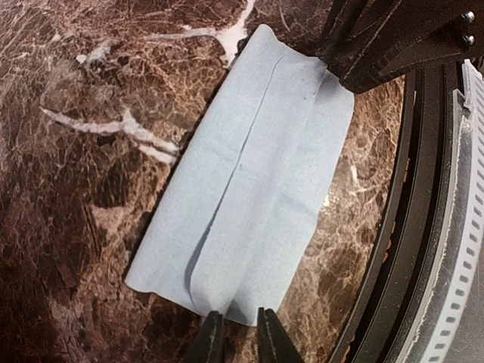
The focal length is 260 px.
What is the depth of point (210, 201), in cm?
10.5
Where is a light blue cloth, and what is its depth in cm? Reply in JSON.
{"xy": [231, 230], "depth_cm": 10.7}
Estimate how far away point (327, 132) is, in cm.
12.1
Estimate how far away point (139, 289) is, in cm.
9.5
